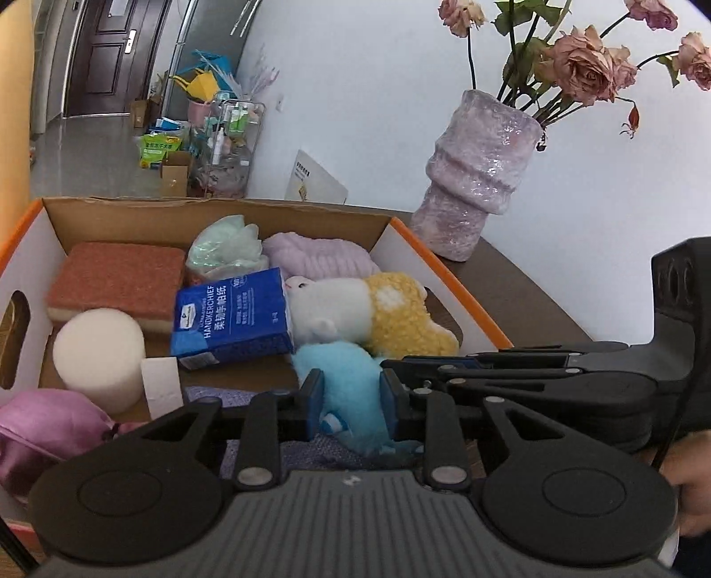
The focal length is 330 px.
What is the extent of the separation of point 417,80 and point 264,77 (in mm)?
1327

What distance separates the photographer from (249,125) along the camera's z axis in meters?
1.577

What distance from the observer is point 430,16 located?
0.683 metres

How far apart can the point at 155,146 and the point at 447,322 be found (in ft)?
8.207

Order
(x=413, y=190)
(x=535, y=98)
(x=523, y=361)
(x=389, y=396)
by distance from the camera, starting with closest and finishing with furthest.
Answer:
1. (x=389, y=396)
2. (x=523, y=361)
3. (x=535, y=98)
4. (x=413, y=190)

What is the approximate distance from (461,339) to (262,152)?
5.540 feet

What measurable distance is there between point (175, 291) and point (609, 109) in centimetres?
67.9

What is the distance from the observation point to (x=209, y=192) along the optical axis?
5.754ft

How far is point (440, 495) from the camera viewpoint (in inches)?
2.00

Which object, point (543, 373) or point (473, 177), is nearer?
point (543, 373)

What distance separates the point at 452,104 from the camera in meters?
0.695

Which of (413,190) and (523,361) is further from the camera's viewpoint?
(413,190)

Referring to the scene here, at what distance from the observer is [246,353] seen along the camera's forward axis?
0.604 ft

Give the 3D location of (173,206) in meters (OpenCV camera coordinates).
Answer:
(-0.139, -0.069, 0.223)

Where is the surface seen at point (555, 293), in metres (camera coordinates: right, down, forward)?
(0.373, -0.007, 0.534)

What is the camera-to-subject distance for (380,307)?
0.232m

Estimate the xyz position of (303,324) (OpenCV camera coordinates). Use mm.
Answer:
(-32, 18, 211)

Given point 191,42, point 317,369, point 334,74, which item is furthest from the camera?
point 191,42

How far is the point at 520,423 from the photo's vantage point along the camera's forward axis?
0.259 feet

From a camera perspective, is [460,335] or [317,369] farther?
[460,335]

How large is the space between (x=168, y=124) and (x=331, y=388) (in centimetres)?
273.4

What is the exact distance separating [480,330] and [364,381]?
129 millimetres

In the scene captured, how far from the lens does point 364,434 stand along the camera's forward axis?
134 mm
